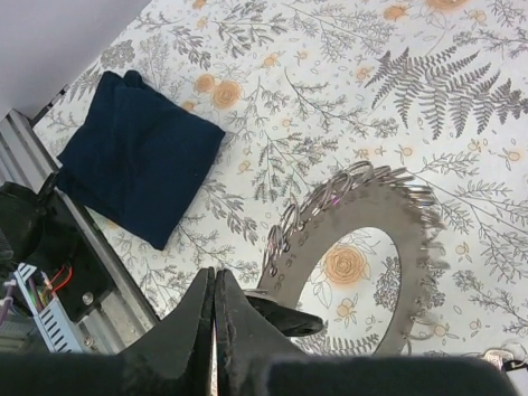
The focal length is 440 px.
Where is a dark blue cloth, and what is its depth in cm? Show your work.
Pixel: (139, 159)
Opposite edges: (102, 214), (169, 101)
Apparent span = sqrt((169 - 102)**2 + (214 - 101)**2) = 131 px
Actual span ~ 16.2 cm
Depth = focal length * actual span / apparent span = 440 * 16.2 / 131 = 54.4 cm
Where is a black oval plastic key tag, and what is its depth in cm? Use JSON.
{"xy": [521, 375], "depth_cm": 32.8}
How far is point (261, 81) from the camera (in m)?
0.528
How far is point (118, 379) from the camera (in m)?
0.033
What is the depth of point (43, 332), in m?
0.545
